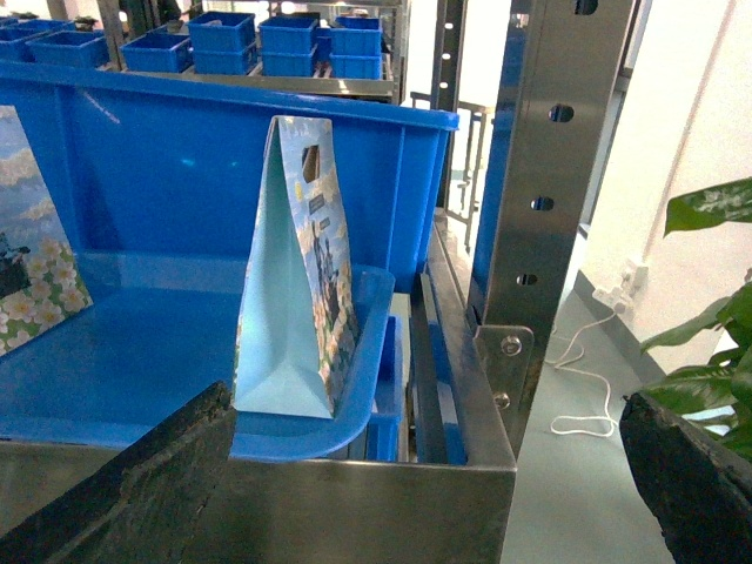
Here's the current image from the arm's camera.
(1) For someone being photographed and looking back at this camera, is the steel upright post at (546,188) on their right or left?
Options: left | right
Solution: left
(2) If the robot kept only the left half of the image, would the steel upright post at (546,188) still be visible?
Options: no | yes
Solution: no
